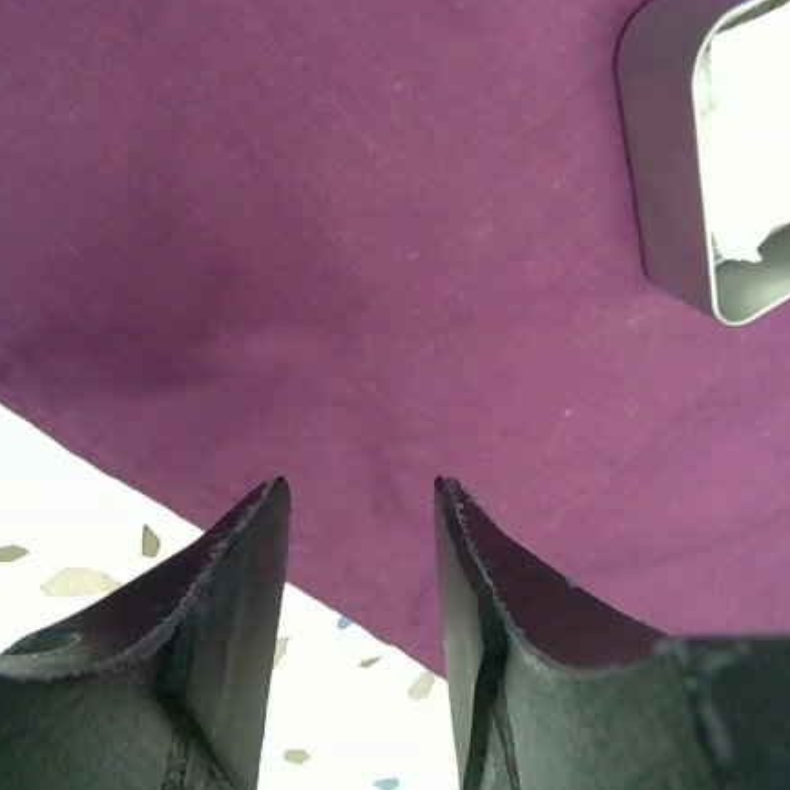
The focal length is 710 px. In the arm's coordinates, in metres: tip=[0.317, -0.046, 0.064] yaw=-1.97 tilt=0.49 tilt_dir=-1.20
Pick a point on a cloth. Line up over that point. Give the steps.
Cloth: at (247, 203)
Spot straight below the gripper: (299, 369)
Gap right in the picture ≈ -0.010 m
Gap up in the picture ≈ 0.046 m
Picture right, in the arm's axes = (cos(yaw), sin(yaw)) = (cos(-1.97), sin(-1.97)) = (-0.389, -0.921)
Picture up, in the arm's axes = (-sin(yaw), cos(yaw)) = (0.921, -0.389)
Move = gap right × picture right + gap up × picture up = -0.010 × (-0.389, -0.921) + 0.046 × (0.921, -0.389) = (0.046, -0.009) m
Target = tip + move = (0.317, -0.046) + (0.046, -0.009) = (0.363, -0.055) m
Length of the move = √(0.046² + (-0.009)²) = 0.047 m
Lined up already (within 0.02 m)? 0.047 ≥ 0.02, so no
